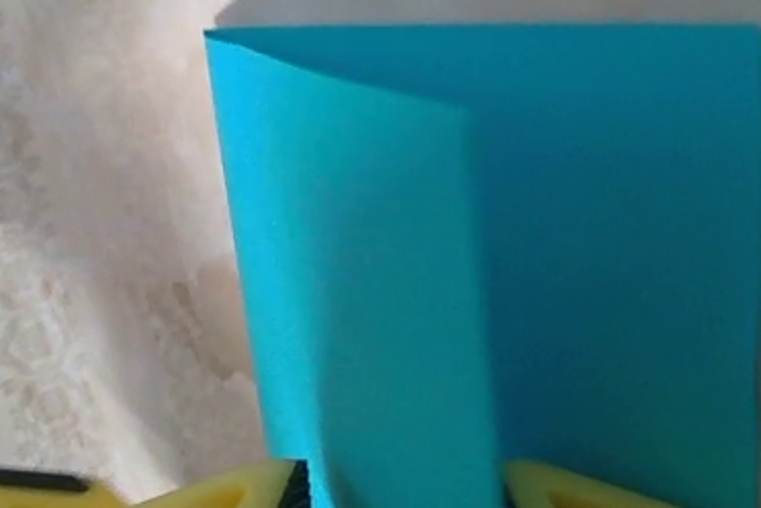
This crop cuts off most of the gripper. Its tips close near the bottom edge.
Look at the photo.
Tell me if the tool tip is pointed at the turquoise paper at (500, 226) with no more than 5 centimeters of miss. Yes.
